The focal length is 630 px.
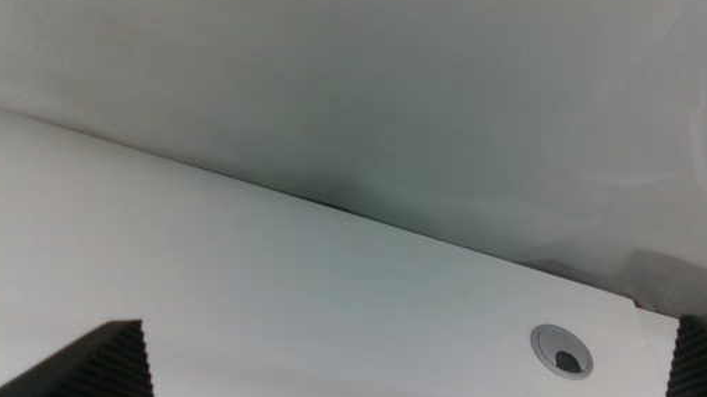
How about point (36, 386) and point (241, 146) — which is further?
point (241, 146)

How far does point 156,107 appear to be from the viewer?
1.844ft

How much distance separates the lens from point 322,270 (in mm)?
531

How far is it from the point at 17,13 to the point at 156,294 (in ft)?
0.84

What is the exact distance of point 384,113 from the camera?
1.839 ft

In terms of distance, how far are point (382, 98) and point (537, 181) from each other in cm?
17.9

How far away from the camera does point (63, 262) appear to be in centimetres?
44.6

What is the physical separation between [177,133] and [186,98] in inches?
1.51

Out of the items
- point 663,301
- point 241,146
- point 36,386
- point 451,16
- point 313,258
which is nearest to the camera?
point 36,386

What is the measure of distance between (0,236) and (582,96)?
1.546 ft

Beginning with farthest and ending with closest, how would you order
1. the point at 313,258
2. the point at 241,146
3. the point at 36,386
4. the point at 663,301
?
the point at 663,301 > the point at 241,146 > the point at 313,258 > the point at 36,386

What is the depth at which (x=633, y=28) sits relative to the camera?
0.51 metres

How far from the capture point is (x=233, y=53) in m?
0.53

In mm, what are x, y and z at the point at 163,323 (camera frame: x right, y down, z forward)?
(-128, 85, 433)

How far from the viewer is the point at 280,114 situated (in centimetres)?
56.4

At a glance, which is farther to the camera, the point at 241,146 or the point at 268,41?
the point at 241,146

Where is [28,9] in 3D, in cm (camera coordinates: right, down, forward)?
(-25.5, -14.9, 50.7)

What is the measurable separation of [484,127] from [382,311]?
192mm

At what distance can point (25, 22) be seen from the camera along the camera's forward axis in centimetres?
51.4

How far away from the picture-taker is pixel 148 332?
0.42 metres

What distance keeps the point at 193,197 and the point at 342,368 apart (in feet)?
0.68

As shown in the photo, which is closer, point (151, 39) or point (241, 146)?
point (151, 39)

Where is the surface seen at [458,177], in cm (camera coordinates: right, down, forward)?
(10.1, -2.0, 60.5)
